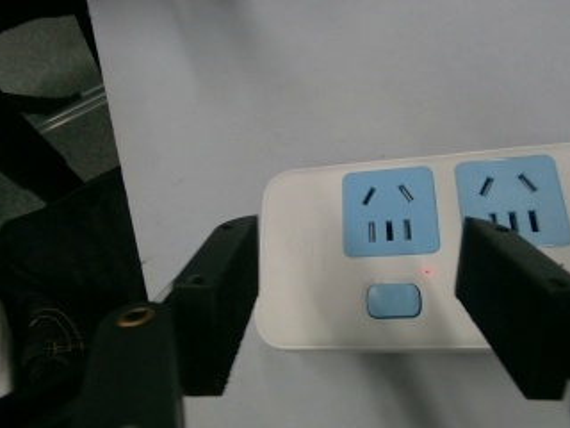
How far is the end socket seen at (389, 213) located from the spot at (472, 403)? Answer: Around 7.6 centimetres
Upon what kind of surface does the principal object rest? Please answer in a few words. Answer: A plain, light grey tabletop.
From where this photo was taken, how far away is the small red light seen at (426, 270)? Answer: Around 12.9 centimetres
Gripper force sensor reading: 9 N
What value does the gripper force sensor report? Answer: The gripper force sensor reports 9 N.
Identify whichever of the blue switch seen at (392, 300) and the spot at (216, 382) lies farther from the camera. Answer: The blue switch seen at (392, 300)
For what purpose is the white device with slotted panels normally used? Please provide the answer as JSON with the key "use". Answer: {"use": "supplying electrical power to plugged-in devices"}
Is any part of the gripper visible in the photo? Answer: Yes, dark parts of the gripper are visible.
